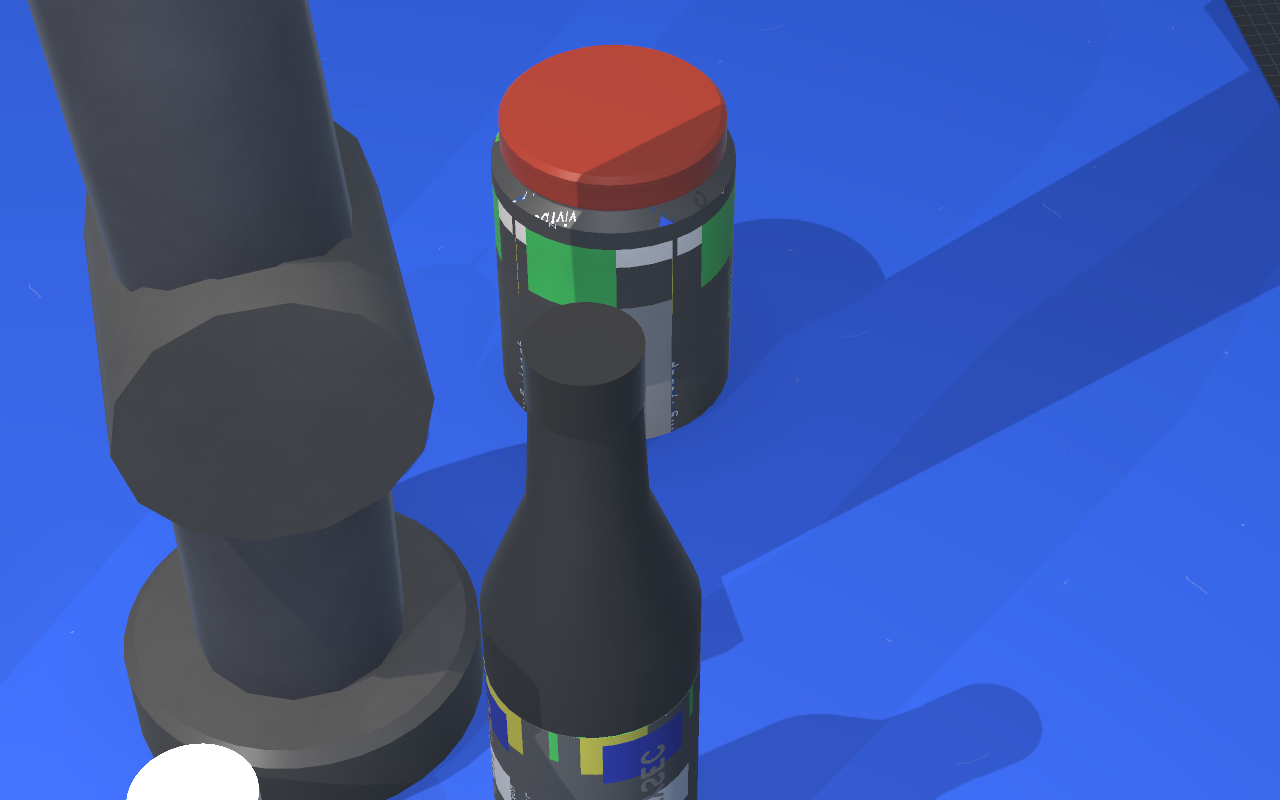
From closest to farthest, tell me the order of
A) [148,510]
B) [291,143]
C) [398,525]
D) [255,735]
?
[291,143], [255,735], [398,525], [148,510]

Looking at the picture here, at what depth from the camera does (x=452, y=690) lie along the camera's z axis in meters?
0.741

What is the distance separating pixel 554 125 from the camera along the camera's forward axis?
0.797 metres

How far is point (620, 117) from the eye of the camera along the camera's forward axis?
0.800 meters

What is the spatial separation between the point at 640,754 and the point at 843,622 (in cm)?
18.4

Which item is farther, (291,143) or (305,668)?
(305,668)

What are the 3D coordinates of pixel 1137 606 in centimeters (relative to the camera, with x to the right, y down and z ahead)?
(17.2, 7.2, 80.6)

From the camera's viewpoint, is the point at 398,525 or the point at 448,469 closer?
the point at 398,525

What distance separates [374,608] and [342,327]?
0.459ft

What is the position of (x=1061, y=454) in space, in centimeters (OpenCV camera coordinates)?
(15.6, 2.0, 85.9)

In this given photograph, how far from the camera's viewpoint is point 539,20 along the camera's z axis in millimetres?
1059

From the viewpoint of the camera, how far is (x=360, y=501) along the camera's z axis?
0.660m

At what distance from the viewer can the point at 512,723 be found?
2.074ft

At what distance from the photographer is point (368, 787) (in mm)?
735

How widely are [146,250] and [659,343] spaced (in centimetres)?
25.8

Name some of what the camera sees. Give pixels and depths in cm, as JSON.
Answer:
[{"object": "bottle", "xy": [590, 586], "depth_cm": 59.4}]

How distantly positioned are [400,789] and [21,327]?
0.920ft

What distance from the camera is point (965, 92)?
1.019m
